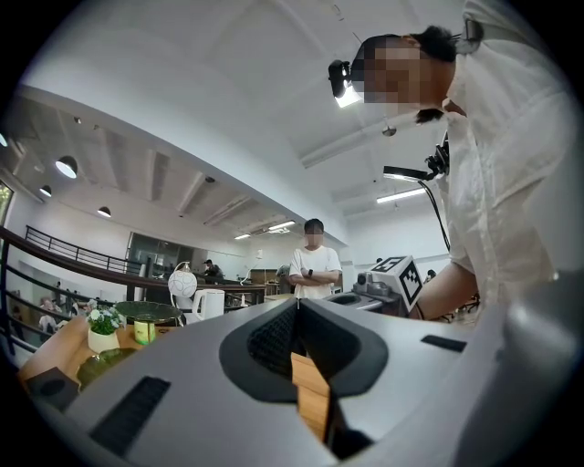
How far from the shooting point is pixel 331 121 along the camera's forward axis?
77.47 inches

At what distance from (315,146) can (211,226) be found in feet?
16.60

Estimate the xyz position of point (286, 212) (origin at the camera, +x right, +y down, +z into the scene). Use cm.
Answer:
(-11.0, -33.5, 224.5)

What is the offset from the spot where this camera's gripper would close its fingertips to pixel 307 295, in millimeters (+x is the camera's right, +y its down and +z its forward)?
(116, 492, 1023)

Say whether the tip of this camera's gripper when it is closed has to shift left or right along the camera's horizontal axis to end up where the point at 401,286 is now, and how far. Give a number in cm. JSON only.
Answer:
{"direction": "right", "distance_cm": 14.5}

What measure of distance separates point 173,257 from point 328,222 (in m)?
5.52

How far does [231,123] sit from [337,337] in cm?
227.8

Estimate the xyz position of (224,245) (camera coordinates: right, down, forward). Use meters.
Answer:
(-2.920, 0.565, 5.412)

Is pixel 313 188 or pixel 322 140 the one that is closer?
pixel 322 140

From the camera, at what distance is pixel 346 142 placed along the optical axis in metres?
2.20

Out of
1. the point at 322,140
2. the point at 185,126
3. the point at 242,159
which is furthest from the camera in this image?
the point at 322,140

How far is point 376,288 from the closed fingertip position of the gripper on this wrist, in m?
0.14

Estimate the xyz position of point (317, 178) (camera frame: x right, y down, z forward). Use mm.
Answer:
(567, -1315, 3195)

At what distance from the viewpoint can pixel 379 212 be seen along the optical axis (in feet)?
13.01

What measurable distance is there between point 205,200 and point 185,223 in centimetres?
158.0

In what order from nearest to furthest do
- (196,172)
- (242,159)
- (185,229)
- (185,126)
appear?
(185,126), (242,159), (196,172), (185,229)

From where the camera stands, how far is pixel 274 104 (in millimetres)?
1718

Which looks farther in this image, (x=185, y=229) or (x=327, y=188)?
(x=185, y=229)

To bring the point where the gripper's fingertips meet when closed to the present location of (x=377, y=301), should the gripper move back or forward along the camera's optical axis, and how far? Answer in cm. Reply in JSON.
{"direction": "forward", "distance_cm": 5.2}

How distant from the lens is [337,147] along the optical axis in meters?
2.32

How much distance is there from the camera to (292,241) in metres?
5.39

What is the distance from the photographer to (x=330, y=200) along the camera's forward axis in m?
3.74

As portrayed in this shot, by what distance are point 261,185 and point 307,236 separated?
3.224 ft

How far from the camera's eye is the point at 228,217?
5090mm

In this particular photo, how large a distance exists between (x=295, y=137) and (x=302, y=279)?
2.50 metres

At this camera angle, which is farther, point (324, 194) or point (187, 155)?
point (324, 194)

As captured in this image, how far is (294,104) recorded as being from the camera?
1721 millimetres
